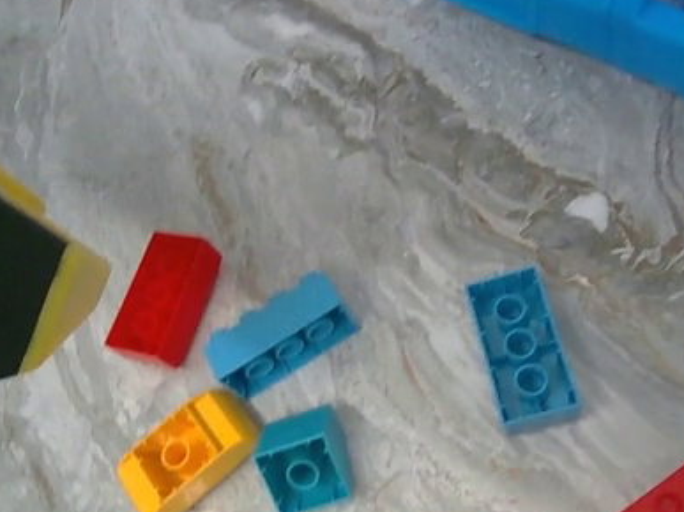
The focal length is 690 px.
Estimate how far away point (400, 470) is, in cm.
29.2
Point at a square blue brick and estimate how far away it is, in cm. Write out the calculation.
Pixel: (299, 456)
Opposite edges: (289, 416), (318, 505)
Span in the image = sqrt((318 - 289)**2 + (505 - 416)**2) = 94 px
True span ~ 3.9 cm
Depth = focal length * true span / span in the image = 690 * 3.9 / 94 = 28.6 cm
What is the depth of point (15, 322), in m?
0.161
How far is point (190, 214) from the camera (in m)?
0.378
